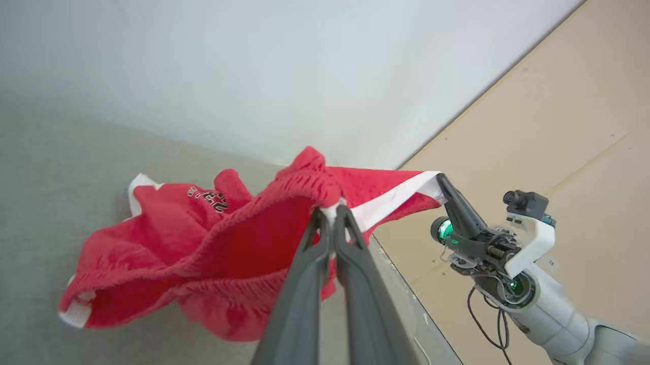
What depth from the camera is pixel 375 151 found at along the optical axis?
0.801 metres

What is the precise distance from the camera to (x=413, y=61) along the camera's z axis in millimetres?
560

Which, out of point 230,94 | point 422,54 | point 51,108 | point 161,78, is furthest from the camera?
point 422,54

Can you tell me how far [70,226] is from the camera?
20.6 centimetres

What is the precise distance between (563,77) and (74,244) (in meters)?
0.964

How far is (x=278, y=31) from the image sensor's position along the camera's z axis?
410 mm

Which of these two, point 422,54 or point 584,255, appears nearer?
point 422,54

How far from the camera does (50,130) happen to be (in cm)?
25.3

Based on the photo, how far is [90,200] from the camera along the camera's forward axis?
232 mm

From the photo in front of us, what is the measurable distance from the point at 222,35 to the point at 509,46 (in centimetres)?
67.8

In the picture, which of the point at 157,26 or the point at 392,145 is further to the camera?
the point at 392,145

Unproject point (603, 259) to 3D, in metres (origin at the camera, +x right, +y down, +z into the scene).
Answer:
(0.740, 0.226, 0.628)

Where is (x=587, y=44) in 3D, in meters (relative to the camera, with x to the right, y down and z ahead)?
(0.653, -0.324, 0.587)

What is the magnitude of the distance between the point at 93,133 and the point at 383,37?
0.488 m

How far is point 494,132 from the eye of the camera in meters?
0.703

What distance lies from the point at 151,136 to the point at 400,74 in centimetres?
50.3

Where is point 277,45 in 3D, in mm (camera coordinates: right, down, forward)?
(-80, -218, 426)

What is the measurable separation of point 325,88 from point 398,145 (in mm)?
358

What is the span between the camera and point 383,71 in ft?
1.803

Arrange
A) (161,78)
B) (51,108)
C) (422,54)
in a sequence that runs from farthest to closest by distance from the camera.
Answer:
1. (422,54)
2. (161,78)
3. (51,108)

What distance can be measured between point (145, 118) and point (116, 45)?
4.52 inches

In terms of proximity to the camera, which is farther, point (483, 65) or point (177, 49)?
point (483, 65)

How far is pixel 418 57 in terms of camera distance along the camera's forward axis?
557mm
